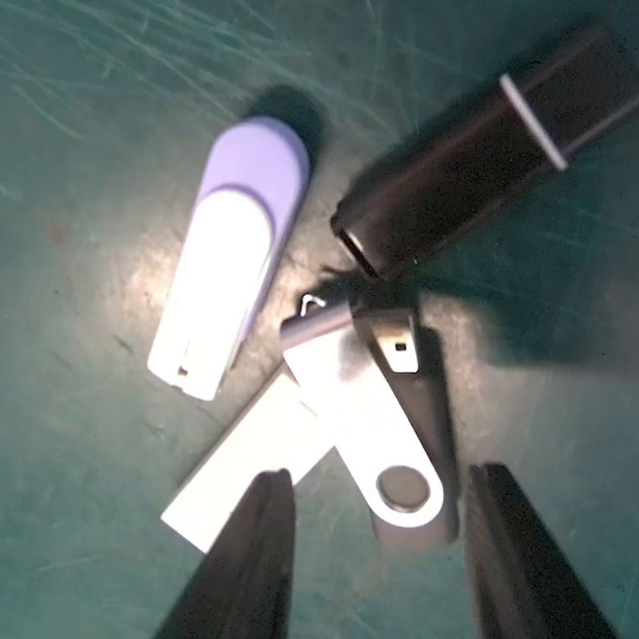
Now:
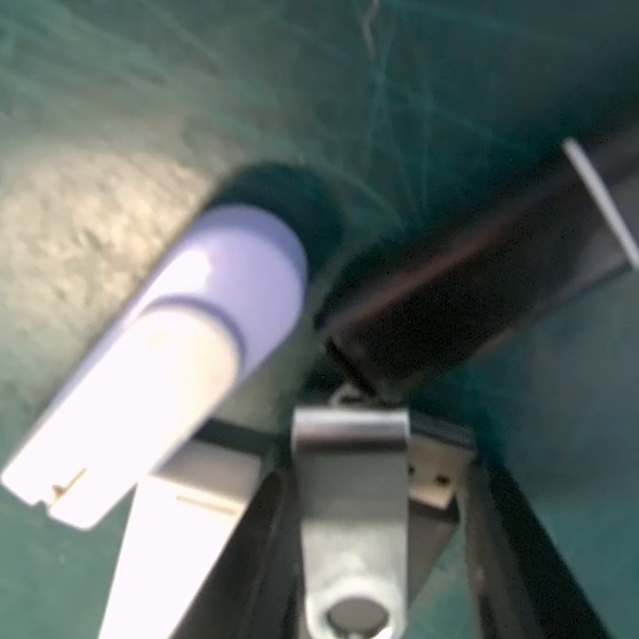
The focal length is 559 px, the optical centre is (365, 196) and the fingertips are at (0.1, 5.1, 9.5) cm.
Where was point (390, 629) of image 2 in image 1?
[433, 498]
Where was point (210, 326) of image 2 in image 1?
[249, 202]
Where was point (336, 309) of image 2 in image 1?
[347, 206]
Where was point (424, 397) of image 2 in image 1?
[429, 287]
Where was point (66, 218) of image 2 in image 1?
[175, 145]
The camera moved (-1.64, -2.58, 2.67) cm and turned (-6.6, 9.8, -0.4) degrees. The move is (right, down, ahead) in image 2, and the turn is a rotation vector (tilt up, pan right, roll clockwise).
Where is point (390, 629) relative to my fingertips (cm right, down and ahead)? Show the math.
Same point in image 1: (433, 498)
Lens distortion: small
Without the rotation = (433, 498) rotated by (6.6, -9.8, 0.4) degrees = (334, 418)
Disparity in y = 418 - 629 = -211 px
Pixels from centre = 418 - 196 = 222 px
Depth = (focal length × move down - pixels from centre × move ahead) / disparity = (559 × (-2.58) - 222 × 2.67) / (-211) = (-1442.22 - 592.74) / (-211) = -2034.96 / (-211) = 9.6 cm
Right of the camera ≈ 0.4 cm
Down from the camera ≈ 7.0 cm
Offset = (right, down, depth) - fingertips = (0.4, 7.0, 9.6) - (0.1, 5.1, 9.5) = (0.3, 1.9, 0.1) cm
Is that point where the fingertips would close? maybe
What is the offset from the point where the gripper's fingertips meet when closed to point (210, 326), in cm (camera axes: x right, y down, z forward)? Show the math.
Same point in image 1: (249, 202)
Lens distortion: small
Without the rotation = (249, 202) rotated by (6.6, -9.8, 0.4) degrees = (144, 135)
Disparity in y = 135 - 326 = -191 px
Pixels from centre = 135 - 196 = -61 px
Depth = (focal length × move down - pixels from centre × move ahead) / disparity = (559 × (-2.58) - (-61) × 2.67) / (-191) = (-1442.22 - (-162.87)) / (-191) = -1279.35 / (-191) = 6.7 cm
Right of the camera = (x - centre x) × depth / focal length = (210 - 365) × 6.7 / 559 = -1.9 cm
Down from the camera = (y - centre y) × depth / focal length = (326 - 196) × 6.7 / 559 = 1.6 cm
Offset = (right, down, depth) - fingertips = (-1.9, 1.6, 6.7) - (0.1, 5.1, 9.5) = (-2.0, -3.5, -2.8) cm
Is that point where the fingertips would close? no
